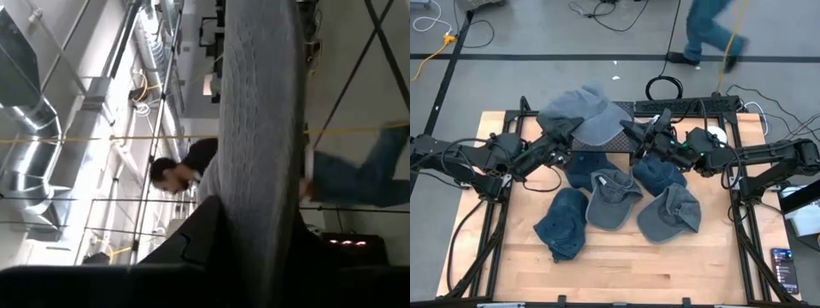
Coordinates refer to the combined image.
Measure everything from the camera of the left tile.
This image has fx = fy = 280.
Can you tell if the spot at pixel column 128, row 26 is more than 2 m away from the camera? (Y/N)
Y
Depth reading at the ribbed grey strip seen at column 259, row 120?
0.07 m
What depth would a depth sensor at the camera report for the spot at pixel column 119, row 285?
0.03 m
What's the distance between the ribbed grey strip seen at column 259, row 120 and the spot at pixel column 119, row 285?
0.05 m
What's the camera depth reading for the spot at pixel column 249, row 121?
0.07 m
